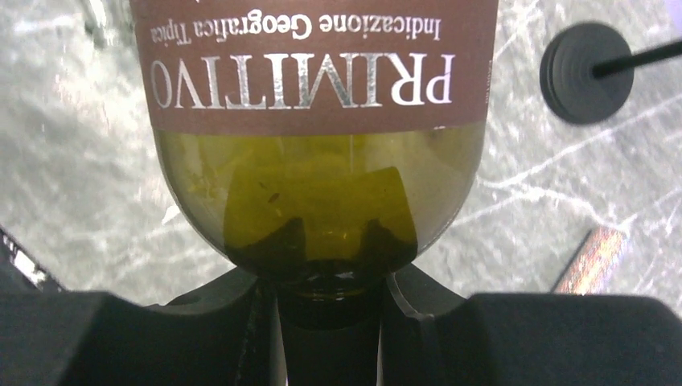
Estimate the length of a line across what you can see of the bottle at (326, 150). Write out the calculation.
Real size ≈ 7.3 cm
Edge pixels: (157, 150), (481, 150)
Size in the image = 481 - 157 = 324 px
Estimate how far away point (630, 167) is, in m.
0.43
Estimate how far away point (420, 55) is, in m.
0.06
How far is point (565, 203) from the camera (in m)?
0.41
